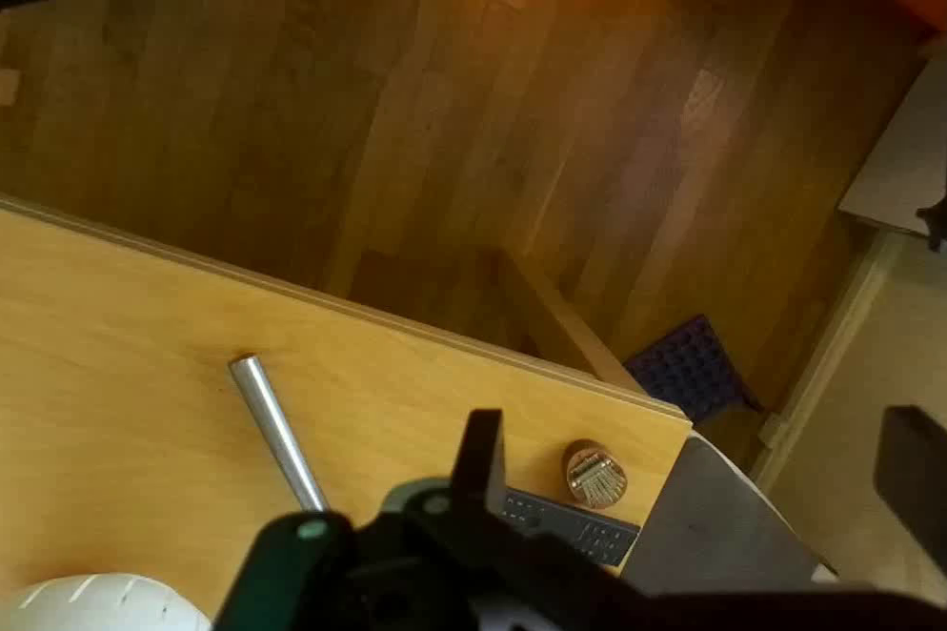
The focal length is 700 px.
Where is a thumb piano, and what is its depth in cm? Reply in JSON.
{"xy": [598, 475], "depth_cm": 59.9}
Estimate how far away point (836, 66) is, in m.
1.40
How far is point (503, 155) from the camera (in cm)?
130.5
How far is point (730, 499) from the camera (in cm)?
98.6
